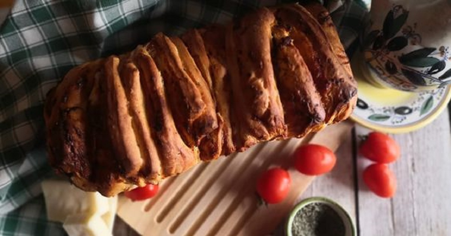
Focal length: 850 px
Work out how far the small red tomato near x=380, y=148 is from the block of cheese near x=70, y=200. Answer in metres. 0.27 m
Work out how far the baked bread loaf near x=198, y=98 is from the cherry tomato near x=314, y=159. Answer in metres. 0.17 m
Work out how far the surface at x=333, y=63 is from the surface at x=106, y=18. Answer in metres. 0.18 m
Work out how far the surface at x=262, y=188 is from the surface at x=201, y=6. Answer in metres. 0.17 m
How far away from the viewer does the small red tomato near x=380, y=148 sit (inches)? 30 in
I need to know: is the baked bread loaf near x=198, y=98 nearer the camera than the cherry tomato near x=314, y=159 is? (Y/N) Y
